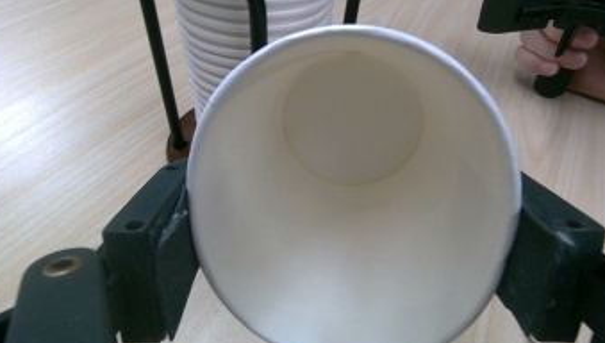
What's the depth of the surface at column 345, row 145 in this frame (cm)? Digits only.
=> 13.4
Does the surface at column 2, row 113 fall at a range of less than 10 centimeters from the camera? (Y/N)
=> N.
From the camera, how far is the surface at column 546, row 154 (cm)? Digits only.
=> 26.7
